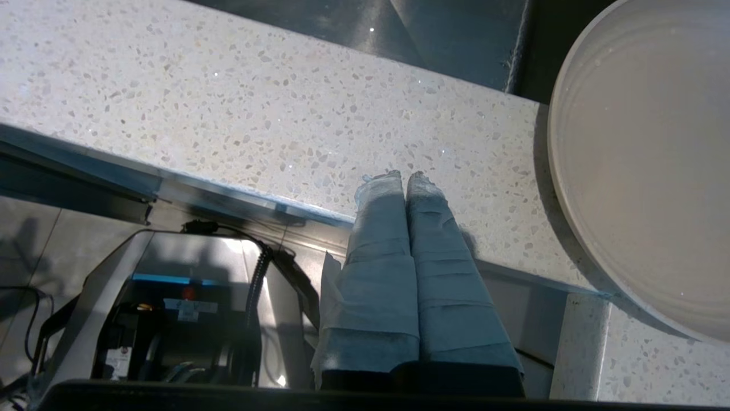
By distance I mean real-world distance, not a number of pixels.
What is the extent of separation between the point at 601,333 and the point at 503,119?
0.129m

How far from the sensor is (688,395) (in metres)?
0.188

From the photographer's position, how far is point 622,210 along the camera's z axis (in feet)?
0.657

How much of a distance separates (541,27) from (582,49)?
0.289 m

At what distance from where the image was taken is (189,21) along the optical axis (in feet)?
0.706

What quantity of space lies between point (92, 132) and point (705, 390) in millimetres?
356

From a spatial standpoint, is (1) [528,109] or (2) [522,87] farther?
(2) [522,87]

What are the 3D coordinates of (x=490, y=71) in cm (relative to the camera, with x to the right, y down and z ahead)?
(15.6, -16.9, 45.7)

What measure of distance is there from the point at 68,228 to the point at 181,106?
3.639 feet

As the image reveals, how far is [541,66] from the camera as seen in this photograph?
1.356 feet

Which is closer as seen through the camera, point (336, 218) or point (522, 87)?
point (336, 218)

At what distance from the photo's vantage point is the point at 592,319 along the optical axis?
20.5 centimetres

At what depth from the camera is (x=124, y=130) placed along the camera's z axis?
0.202 m

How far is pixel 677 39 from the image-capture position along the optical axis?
0.211 meters

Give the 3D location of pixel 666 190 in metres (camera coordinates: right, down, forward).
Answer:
(0.168, -0.009, 0.203)

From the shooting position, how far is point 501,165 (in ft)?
0.676

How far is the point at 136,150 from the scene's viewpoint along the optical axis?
201 mm

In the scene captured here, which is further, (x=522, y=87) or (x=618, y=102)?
(x=522, y=87)

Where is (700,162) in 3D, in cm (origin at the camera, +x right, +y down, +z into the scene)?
(19.0, -2.4, 20.6)

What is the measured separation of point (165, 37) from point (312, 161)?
115mm

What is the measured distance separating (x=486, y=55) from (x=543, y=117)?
290 mm
